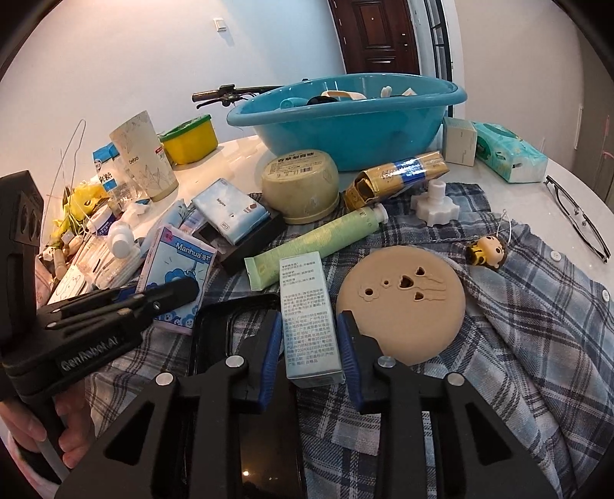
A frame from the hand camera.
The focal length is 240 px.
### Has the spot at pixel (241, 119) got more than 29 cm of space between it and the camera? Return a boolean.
False

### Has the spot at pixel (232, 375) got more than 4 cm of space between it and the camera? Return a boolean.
True

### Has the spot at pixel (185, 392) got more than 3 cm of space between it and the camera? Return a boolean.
True

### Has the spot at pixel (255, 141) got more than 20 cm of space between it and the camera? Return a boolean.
True

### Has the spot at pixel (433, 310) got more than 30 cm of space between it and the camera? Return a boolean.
False

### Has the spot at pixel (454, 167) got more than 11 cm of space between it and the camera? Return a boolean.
True

